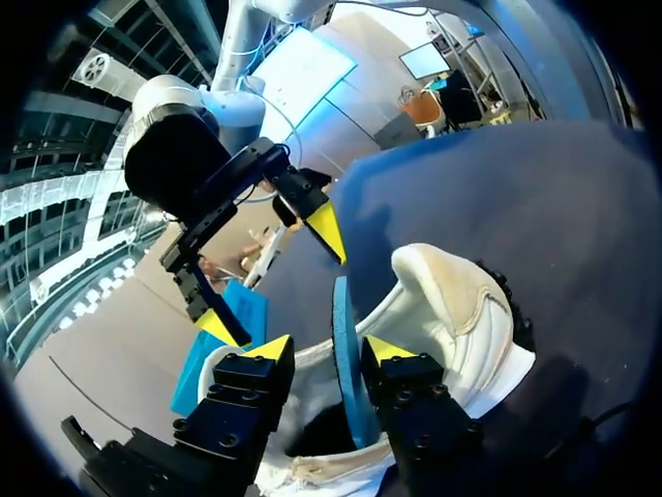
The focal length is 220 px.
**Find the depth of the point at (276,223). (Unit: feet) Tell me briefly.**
Looks like 7.2 ft.

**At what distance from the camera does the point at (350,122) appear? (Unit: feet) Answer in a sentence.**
The point at (350,122) sits about 6.1 ft away.

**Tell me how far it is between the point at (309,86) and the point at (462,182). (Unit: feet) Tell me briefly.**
About 5.8 ft apart.

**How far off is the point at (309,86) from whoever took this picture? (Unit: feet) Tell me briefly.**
Estimated at 4.7 ft.

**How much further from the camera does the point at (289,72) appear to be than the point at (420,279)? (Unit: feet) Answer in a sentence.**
It's 4.0 ft farther away.

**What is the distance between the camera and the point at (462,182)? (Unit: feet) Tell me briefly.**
0.9 ft from the camera.

